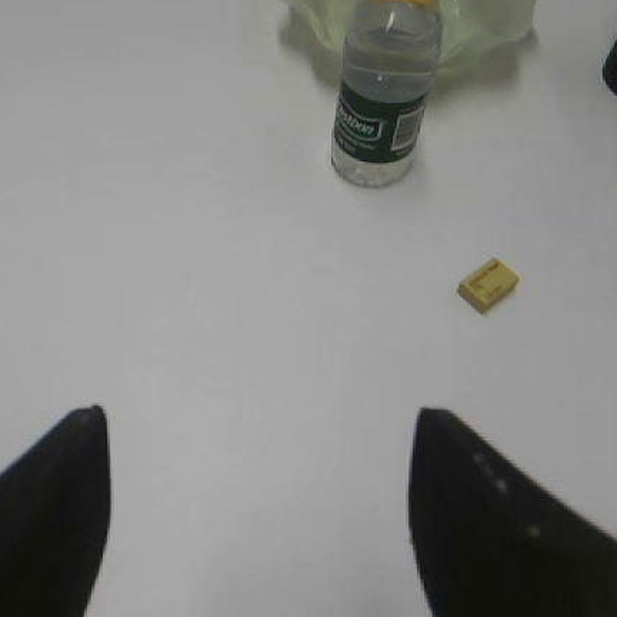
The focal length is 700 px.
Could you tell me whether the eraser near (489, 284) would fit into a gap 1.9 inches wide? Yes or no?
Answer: yes
